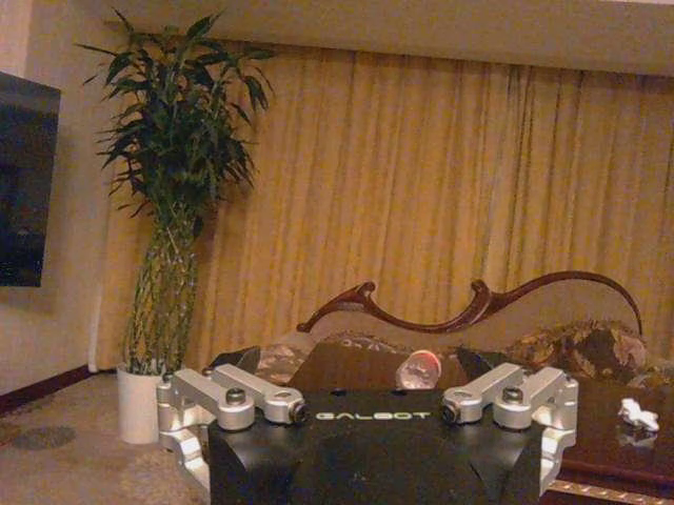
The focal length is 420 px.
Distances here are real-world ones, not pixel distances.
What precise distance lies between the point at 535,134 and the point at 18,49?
288.6 cm

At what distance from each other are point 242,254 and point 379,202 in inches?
37.57

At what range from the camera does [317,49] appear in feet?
8.850

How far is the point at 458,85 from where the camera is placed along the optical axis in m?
2.633

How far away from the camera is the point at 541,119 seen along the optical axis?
2603mm

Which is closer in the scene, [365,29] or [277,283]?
[365,29]

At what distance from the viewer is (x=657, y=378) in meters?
1.543

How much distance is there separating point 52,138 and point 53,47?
0.634 metres

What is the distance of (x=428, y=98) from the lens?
8.692ft

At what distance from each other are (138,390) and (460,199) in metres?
2.099

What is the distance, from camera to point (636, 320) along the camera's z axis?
2015 mm

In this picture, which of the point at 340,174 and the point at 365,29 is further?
the point at 340,174

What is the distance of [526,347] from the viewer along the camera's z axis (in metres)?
1.842

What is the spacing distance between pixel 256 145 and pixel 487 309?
5.744ft

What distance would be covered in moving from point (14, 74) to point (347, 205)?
73.30 inches

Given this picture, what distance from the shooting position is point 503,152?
260.7 centimetres

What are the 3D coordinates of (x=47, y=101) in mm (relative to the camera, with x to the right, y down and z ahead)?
(-1359, -730, 1916)

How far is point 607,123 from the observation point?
2574mm

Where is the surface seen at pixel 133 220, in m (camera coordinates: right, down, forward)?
(-1.347, -0.244, 2.700)

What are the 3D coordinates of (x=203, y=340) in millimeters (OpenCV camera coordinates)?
(-893, 547, 2731)

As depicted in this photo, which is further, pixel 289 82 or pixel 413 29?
pixel 289 82
